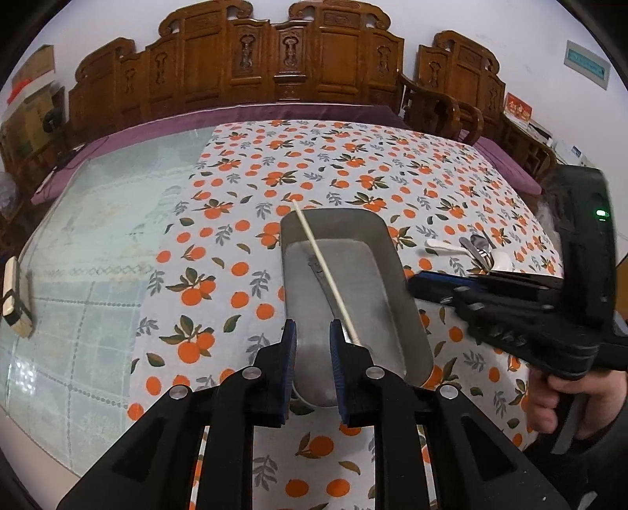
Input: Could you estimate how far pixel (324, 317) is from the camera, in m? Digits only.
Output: 0.253
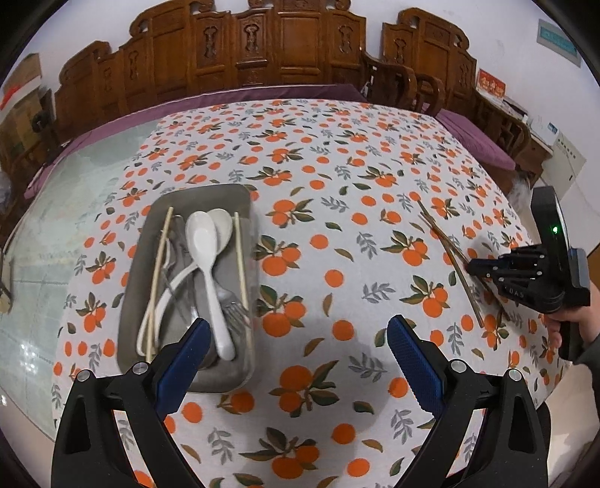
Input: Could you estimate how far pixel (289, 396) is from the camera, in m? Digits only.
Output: 0.175
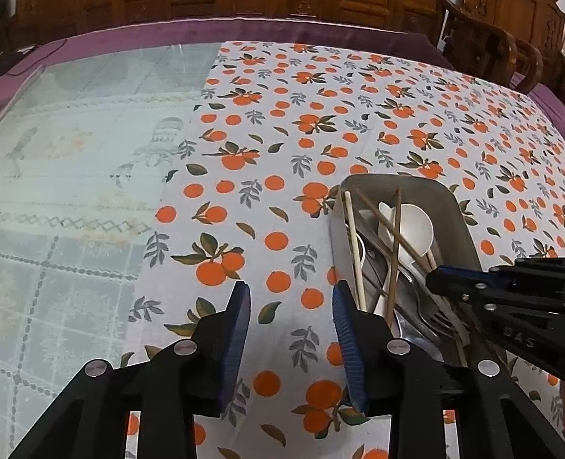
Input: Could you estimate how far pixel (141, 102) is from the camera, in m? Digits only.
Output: 0.421
